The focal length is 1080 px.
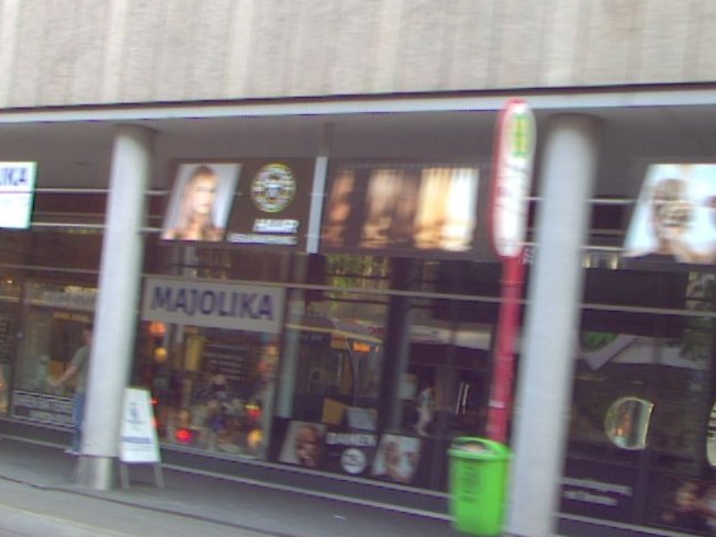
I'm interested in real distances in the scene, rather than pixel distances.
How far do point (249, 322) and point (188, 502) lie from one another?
3804 mm

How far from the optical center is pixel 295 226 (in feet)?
35.4

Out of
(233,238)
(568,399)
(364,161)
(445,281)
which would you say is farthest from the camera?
(445,281)

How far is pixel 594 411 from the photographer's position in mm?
18370

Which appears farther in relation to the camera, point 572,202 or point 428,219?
point 428,219

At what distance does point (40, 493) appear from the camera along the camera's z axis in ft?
35.9

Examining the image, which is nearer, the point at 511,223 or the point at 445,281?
the point at 511,223

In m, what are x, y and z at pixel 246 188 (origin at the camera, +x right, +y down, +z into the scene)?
(-1.11, -0.75, 11.15)

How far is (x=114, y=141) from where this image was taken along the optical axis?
12905mm

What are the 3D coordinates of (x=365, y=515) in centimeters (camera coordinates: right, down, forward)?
(8, 275, 1229)

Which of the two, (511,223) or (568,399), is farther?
(568,399)

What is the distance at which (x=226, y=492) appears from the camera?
13120 millimetres

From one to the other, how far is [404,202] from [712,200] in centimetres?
282

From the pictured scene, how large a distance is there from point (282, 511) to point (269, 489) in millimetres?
2554

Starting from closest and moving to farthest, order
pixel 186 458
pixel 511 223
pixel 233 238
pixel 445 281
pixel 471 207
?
pixel 511 223, pixel 471 207, pixel 233 238, pixel 186 458, pixel 445 281

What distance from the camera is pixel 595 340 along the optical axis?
1856 cm

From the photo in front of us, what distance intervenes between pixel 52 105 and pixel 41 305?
5.96 metres

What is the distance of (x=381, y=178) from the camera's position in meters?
10.3

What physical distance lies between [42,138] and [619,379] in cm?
1008

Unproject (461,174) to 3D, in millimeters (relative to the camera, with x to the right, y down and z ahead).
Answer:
(944, -800, 9882)

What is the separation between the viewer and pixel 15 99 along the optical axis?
12684 millimetres

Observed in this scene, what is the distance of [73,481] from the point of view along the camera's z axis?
486 inches

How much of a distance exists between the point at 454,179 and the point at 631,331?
9.29 m
